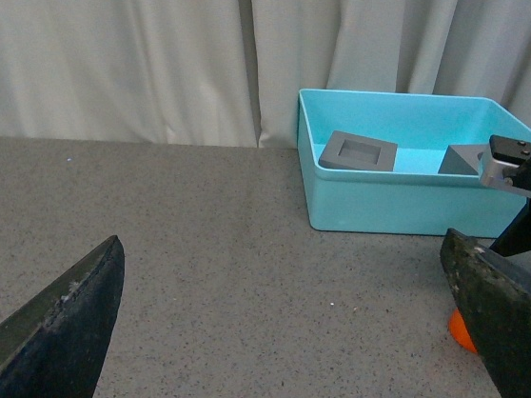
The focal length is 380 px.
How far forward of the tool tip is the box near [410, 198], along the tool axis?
29.3 centimeters
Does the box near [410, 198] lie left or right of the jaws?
Right
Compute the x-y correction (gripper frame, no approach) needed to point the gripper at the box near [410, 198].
18.9 centimeters to the right; 18.0 centimeters down
